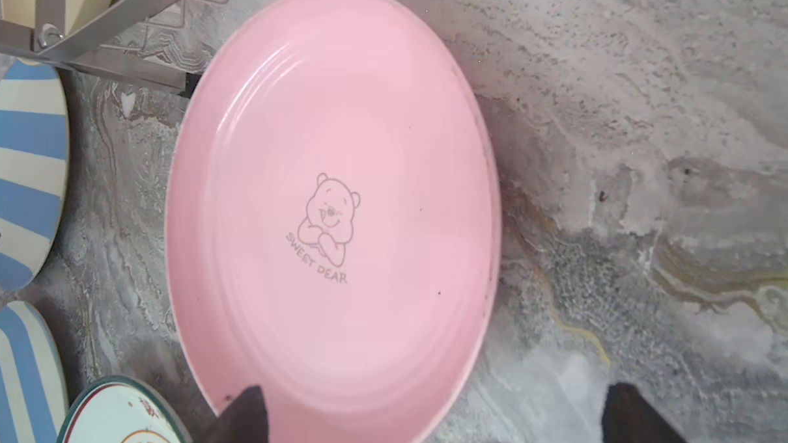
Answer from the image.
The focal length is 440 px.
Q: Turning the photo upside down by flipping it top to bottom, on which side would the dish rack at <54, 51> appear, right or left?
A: left
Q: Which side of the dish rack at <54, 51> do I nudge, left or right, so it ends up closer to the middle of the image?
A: left
